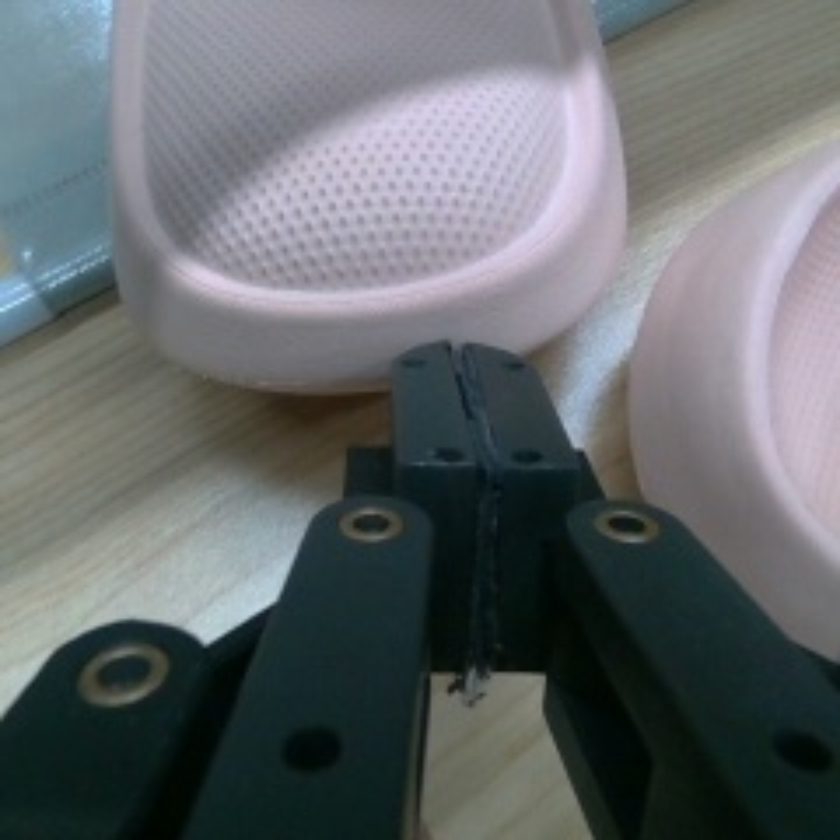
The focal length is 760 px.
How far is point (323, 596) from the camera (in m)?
0.07
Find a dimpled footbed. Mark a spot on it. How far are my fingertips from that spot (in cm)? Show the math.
Where the fingertips would meet: pixel (439, 387), depth ≈ 10.8 cm
Dimpled footbed: pixel (365, 141), depth ≈ 11.2 cm
Forward = object depth − fingertip depth = 11.2 − 10.8 = 0.4 cm
Right of the fingertips ≈ -1.1 cm
Down from the fingertips ≈ -3.6 cm
Total distance = √(forward² + right² + down²) = √(0.4² + (-1.1)² + (-3.6)²) = 3.8 cm
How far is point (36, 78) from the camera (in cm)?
17.6
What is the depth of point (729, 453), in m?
0.10
